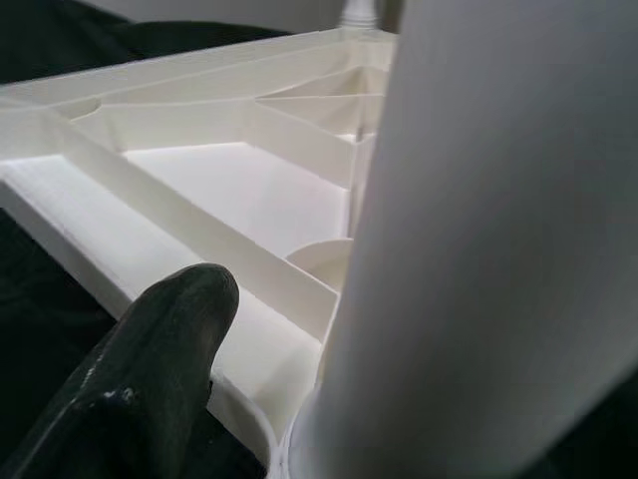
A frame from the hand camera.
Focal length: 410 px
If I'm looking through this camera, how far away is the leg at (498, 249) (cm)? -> about 5.6 cm
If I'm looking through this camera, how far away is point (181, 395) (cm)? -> about 6.3 cm
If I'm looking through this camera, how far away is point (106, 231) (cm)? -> about 17.4 cm
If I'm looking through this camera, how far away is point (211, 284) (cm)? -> about 8.2 cm
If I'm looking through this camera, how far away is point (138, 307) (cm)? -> about 6.9 cm
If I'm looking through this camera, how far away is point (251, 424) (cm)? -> about 9.4 cm
